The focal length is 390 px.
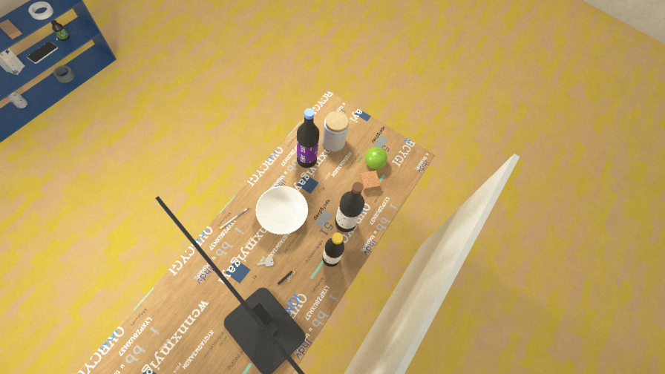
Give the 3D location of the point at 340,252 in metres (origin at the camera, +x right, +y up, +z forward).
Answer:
(0.024, -0.199, 1.196)

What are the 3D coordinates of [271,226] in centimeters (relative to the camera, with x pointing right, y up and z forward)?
(-21.0, -13.6, 134.9)

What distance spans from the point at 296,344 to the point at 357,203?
47.1cm

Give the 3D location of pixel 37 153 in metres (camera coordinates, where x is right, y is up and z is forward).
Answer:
(-1.750, 0.200, 2.338)

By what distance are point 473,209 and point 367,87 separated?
5.250 ft

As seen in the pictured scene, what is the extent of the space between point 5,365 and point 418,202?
2.276 meters

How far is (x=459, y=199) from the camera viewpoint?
2451 millimetres

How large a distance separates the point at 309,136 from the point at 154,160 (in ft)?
4.867

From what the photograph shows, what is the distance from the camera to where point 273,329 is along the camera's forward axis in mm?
1127

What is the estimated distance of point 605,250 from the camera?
2390 millimetres

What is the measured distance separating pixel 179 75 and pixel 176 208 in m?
0.969

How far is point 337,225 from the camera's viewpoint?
4.493ft

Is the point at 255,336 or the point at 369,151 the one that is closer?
the point at 255,336

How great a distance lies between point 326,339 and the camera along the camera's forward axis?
204.3cm

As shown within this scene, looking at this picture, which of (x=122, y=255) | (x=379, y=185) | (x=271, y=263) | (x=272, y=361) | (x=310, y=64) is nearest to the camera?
(x=272, y=361)

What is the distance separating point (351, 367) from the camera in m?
1.856

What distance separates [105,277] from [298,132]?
1.488 metres

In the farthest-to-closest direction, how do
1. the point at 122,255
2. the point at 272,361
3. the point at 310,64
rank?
the point at 310,64 → the point at 122,255 → the point at 272,361

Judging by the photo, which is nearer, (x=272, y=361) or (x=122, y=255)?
(x=272, y=361)

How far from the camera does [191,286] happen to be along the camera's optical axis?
4.134 feet

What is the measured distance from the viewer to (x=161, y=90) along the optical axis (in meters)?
2.599

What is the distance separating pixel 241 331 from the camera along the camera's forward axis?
3.964ft

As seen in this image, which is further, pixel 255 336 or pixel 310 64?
pixel 310 64
